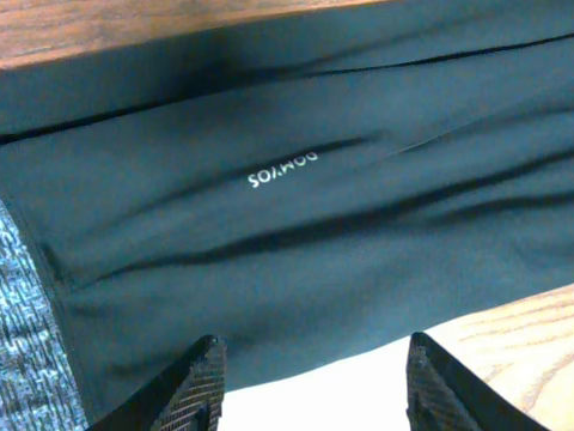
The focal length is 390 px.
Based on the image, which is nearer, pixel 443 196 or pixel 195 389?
pixel 195 389

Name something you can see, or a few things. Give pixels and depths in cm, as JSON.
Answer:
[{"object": "black cloth", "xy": [316, 205], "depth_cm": 22.1}]

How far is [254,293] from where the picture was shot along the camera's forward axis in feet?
0.72

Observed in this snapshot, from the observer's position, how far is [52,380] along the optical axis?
19.6 cm

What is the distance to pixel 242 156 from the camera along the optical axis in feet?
0.70

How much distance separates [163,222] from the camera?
0.21 m

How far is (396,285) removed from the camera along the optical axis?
0.743 feet

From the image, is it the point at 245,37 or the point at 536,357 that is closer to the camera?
the point at 245,37

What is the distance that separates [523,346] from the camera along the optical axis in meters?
0.24

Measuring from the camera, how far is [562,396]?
0.810 ft

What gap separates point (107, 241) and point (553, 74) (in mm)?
280

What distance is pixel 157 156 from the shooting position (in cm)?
20.8

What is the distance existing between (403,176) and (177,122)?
0.13 m

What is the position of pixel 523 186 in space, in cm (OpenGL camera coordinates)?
(14.6, 1.8, -23.2)

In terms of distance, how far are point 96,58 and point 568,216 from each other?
0.29 metres

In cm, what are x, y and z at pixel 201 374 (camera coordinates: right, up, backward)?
(-1.7, -3.2, -7.8)

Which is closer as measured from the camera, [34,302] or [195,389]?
[195,389]

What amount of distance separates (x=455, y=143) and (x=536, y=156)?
5.6 cm
